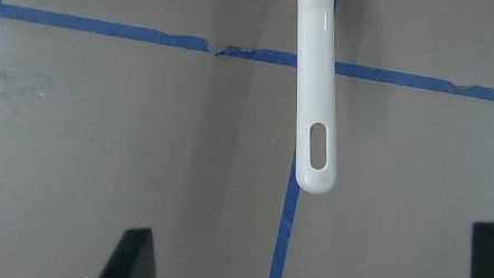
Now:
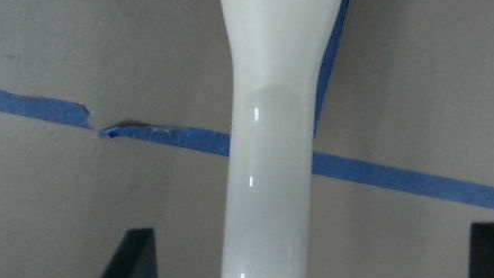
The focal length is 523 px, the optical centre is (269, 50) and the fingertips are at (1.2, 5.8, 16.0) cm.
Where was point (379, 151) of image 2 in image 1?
[360, 58]
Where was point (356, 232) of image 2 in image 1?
[351, 108]
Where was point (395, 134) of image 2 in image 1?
[369, 47]
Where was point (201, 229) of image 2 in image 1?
[267, 111]
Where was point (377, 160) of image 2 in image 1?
[360, 63]
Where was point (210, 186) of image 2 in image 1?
[272, 84]
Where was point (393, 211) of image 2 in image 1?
[370, 93]
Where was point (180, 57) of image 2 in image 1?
[256, 11]
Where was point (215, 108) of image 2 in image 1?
[274, 38]
